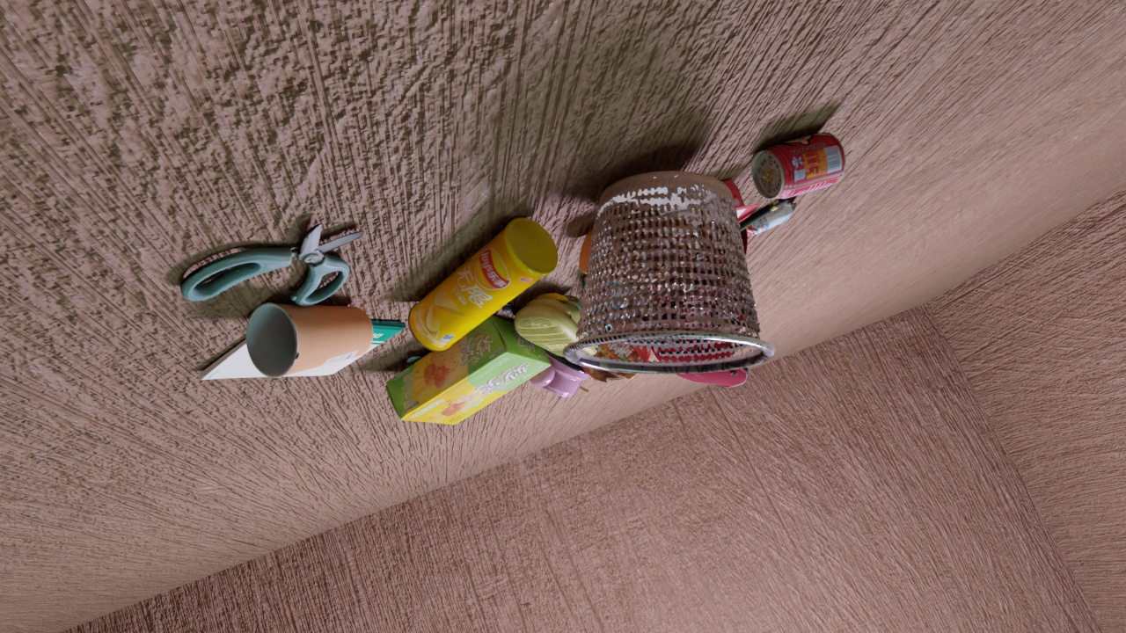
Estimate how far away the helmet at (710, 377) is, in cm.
119.7
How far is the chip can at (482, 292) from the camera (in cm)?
94.1
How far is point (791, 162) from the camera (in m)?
0.944
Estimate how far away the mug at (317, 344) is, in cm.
88.2
